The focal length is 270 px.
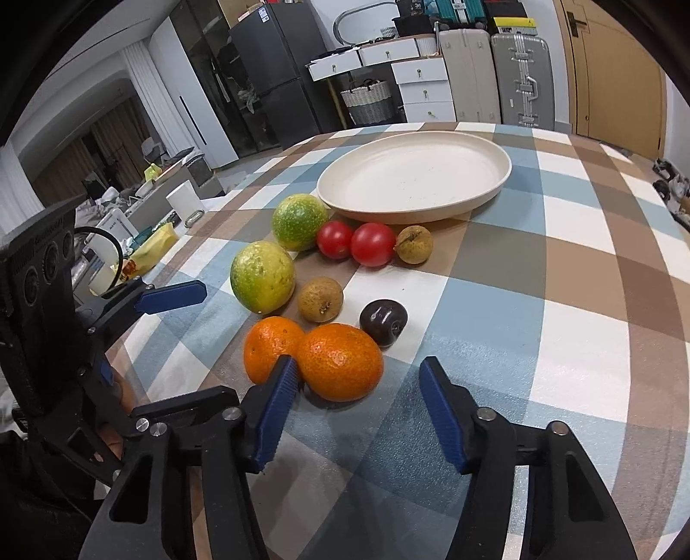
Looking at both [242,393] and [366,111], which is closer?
[242,393]

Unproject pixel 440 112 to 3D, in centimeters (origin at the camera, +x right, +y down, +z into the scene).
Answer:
(58.0, -130.1, 146.3)

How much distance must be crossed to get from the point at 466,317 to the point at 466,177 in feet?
0.58

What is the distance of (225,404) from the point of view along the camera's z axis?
9.3 cm

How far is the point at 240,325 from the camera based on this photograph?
0.20 meters

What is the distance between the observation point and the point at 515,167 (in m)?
0.25

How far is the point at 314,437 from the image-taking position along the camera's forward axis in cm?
13.1

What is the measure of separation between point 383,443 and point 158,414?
0.11m

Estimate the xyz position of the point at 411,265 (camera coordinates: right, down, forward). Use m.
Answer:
(0.040, -0.023, 0.192)

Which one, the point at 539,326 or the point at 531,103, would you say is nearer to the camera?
the point at 539,326

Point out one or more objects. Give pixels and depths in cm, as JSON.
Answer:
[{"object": "checked tablecloth", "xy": [561, 267], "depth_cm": 14.9}, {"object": "empty plate", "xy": [483, 198], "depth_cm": 18.6}]

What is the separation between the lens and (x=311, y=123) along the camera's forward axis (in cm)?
189.1

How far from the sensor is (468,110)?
133.6cm

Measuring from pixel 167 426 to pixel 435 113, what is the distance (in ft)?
6.74

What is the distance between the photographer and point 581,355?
11.0 cm

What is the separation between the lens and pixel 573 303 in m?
0.13

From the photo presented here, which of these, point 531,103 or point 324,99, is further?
point 324,99

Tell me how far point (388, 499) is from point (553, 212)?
0.838 feet
